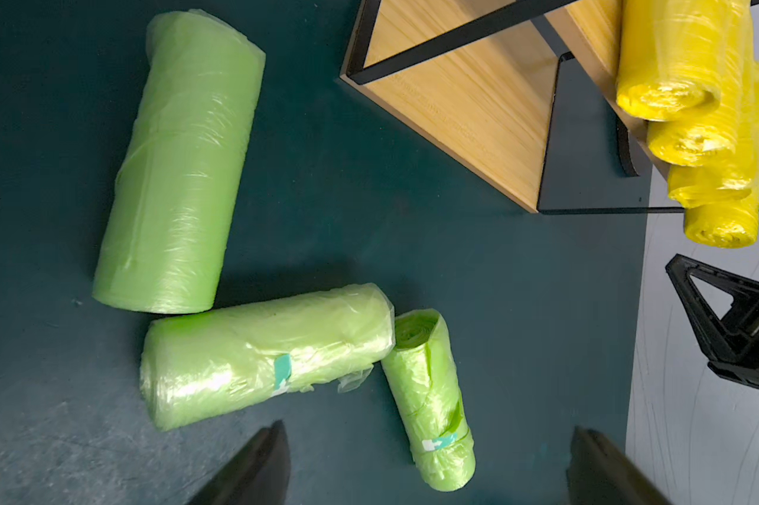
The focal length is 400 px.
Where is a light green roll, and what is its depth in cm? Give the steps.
Pixel: (222, 358)
Edge pixels: (254, 304), (279, 393)
Apparent size = √((279 - 254)² + (393 - 304)²) = 92 px
Physical size ≈ 4.9 cm
Distance = focal length × physical size / apparent size = 400 × 4.9 / 92 = 21.3 cm
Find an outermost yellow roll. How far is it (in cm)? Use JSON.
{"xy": [675, 12], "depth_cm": 19.9}
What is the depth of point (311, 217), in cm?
28.2
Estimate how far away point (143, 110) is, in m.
0.192
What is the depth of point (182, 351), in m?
0.191
